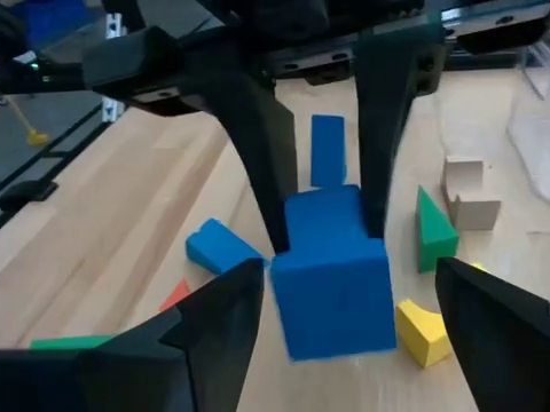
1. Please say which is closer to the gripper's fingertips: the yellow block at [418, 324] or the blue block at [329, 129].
The yellow block.
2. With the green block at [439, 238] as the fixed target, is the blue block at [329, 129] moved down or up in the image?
Down.
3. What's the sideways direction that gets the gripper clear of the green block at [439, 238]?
Left.
